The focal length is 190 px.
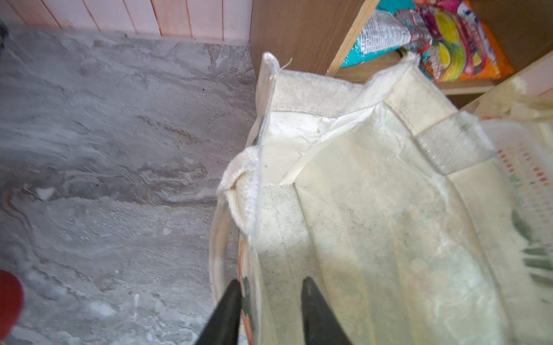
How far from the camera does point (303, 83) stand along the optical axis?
11.0 cm

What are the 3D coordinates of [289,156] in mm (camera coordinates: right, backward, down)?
(18, -188, -19)

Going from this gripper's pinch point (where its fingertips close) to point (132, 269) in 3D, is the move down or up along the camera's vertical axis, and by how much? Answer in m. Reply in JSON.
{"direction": "down", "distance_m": 0.071}

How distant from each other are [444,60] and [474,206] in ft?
0.66

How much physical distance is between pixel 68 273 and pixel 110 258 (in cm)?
4.9

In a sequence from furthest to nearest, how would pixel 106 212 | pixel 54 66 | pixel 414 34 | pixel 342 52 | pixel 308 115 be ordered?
pixel 54 66
pixel 106 212
pixel 414 34
pixel 342 52
pixel 308 115

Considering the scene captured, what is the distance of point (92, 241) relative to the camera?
27.6 cm

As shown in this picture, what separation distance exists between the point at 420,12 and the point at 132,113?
0.47 metres

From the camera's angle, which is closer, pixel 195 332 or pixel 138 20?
pixel 195 332

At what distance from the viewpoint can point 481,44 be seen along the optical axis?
0.26m

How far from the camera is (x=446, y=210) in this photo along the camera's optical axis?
16.2cm

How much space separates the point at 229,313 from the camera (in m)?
0.07

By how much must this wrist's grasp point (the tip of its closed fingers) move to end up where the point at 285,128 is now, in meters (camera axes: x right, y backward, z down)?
(0.011, -0.047, -0.085)

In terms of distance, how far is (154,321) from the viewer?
0.858 feet

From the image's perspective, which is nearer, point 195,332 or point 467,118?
point 467,118

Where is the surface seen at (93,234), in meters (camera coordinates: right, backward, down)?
(-0.255, -0.279, 0.076)

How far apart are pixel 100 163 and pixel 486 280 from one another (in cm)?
47.5

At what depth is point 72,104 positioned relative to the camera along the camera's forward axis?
1.087ft

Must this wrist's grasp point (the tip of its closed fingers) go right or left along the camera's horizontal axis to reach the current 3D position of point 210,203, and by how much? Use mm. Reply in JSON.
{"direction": "left", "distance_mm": 100}

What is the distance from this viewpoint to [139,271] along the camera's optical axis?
0.28 m

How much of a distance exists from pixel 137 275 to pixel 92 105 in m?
0.28

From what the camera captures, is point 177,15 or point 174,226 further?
point 177,15

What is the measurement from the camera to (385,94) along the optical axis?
0.495ft

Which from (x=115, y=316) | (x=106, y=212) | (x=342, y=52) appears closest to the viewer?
(x=342, y=52)

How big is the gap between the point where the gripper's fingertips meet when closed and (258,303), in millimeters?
11

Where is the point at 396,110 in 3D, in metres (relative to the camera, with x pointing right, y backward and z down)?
(0.102, -0.156, -0.051)

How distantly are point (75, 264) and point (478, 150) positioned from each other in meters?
0.45
